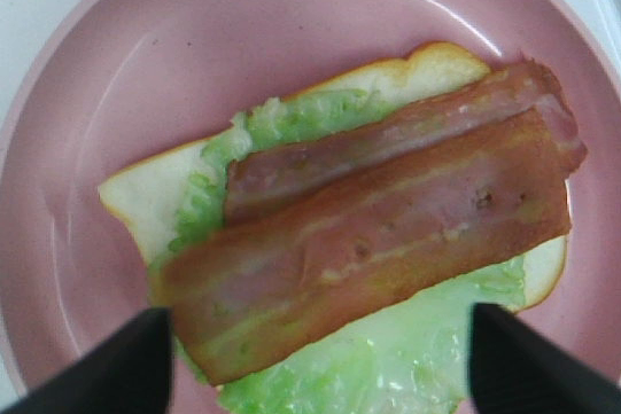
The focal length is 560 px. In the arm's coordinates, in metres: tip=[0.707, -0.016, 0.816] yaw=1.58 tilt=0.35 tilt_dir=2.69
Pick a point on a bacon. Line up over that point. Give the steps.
Bacon: at (452, 208)
Spot straight below the gripper: (290, 295)
Gap right in the image ≈ 0.049 m
Gap up in the image ≈ 0.026 m
Image right, in the arm's axes = (cos(yaw), sin(yaw)) = (cos(1.58), sin(1.58)) = (-0.009, 1.000)
Image up, in the arm's axes = (-sin(yaw), cos(yaw)) = (-1.000, -0.009)
Move = gap right * image right + gap up * image up = 0.049 * (-0.009, 1.000) + 0.026 * (-1.000, -0.009) = (-0.026, 0.049) m
Goal = tip + move = (0.707, -0.016) + (-0.026, 0.049) = (0.681, 0.033) m
Distance to move = sqrt((-0.026)^2 + 0.049^2) = 0.055 m
Lined up before moving (within 0.02 m)? 0.055 >= 0.02, so no
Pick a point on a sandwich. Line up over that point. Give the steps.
Sandwich: at (323, 240)
Spot straight below the gripper: (290, 295)
Gap right in the image ≈ 0.009 m
Gap up in the image ≈ 0.016 m
Image right, in the arm's axes = (cos(yaw), sin(yaw)) = (cos(1.58), sin(1.58)) = (-0.009, 1.000)
Image up, in the arm's axes = (-sin(yaw), cos(yaw)) = (-1.000, -0.009)
Move = gap right * image right + gap up * image up = 0.009 * (-0.009, 1.000) + 0.016 * (-1.000, -0.009) = (-0.016, 0.009) m
Goal = tip + move = (0.707, -0.016) + (-0.016, 0.009) = (0.691, -0.007) m
Distance to move = sqrt((-0.016)^2 + 0.009^2) = 0.018 m
Lined up before moving (within 0.02 m)? 0.018 < 0.02, so yes
